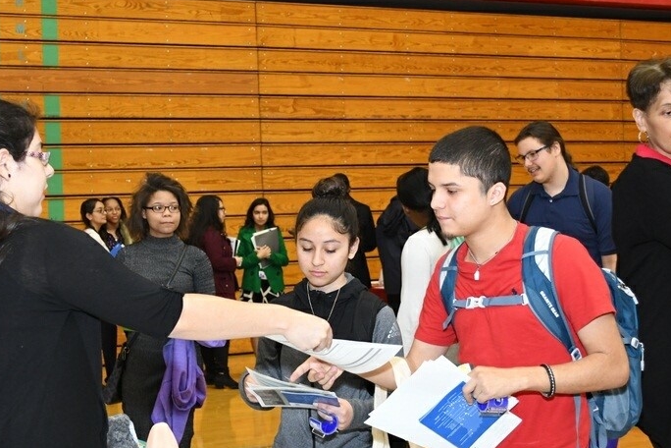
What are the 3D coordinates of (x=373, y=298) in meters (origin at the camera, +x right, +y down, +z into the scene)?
(0.12, 0.23, 2.96)

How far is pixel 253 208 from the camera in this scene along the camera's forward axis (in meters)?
9.46

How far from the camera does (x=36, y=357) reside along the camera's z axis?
1.66 metres

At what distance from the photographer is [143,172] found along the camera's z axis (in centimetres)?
939

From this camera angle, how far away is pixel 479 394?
223 centimetres

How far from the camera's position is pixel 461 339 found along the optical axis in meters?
2.51

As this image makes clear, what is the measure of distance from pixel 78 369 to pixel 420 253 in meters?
3.43

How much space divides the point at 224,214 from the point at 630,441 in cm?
451

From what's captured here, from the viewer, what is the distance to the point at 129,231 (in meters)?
5.08

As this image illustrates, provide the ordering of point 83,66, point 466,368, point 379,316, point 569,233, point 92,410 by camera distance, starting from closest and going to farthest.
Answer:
point 92,410 < point 466,368 < point 379,316 < point 569,233 < point 83,66

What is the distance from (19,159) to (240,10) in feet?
27.2

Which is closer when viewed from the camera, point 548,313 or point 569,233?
point 548,313

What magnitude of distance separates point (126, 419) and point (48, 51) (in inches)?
278

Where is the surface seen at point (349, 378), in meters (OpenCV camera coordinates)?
(0.04, 0.46, 2.89)

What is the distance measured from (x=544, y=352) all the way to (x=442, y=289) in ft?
1.09

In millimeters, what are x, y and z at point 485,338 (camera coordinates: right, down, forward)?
(374, 287, 2432)

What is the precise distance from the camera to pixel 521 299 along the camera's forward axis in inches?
93.0

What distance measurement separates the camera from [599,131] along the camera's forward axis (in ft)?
38.7

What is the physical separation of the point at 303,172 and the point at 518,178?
2555mm

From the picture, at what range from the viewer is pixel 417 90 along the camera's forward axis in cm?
1082

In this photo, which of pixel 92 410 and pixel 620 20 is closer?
pixel 92 410

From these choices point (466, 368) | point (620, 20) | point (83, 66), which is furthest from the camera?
point (620, 20)
